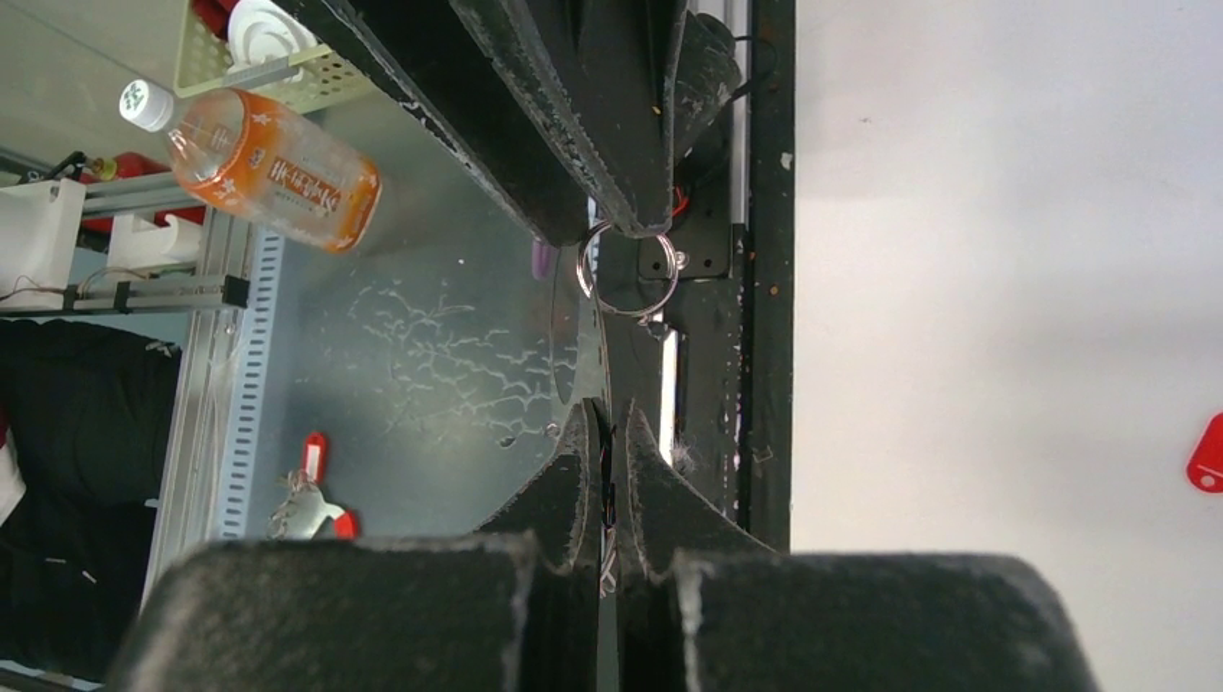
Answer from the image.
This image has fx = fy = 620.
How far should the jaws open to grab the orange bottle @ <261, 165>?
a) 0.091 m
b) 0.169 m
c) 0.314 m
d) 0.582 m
a
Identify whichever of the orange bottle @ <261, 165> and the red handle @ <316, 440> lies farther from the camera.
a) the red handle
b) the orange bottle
a
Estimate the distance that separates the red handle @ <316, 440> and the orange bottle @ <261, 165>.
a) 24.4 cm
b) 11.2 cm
a
